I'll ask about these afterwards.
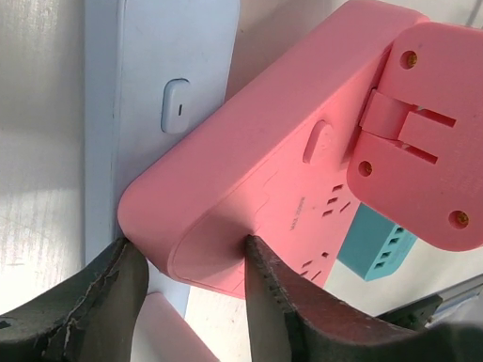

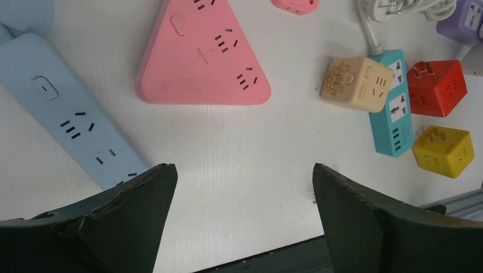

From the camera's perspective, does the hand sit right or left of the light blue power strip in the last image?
right
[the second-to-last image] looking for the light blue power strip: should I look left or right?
right
